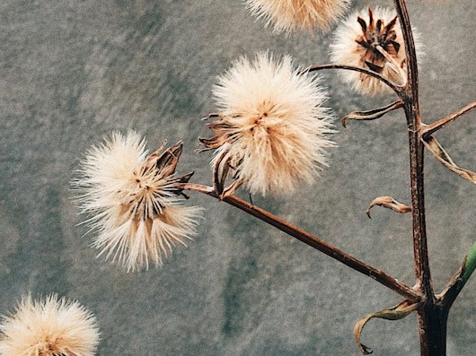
[request] how long the small brown twig located at (309, 240) in real life
Use cm. Use a full sentence.
[reply] From one end to the other, the small brown twig located at (309, 240) is roughly 3.8 cm.
[request] How wide does the fuzzy dandelion-like flower located at (268, 125) measure in cm? Use a full sentence.
[reply] Width-wise, the fuzzy dandelion-like flower located at (268, 125) comes in at 2.1 cm.
